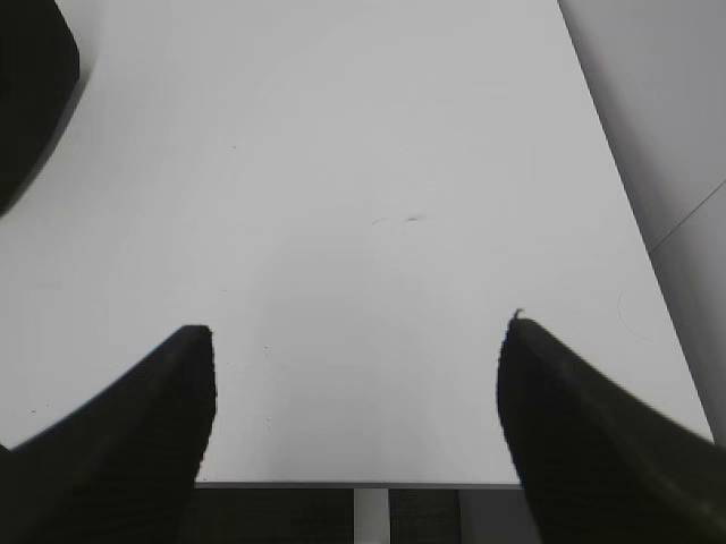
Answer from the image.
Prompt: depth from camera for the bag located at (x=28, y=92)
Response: 0.34 m.

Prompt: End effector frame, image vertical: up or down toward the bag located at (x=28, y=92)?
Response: Up.

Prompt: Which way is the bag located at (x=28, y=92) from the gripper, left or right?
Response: Left.

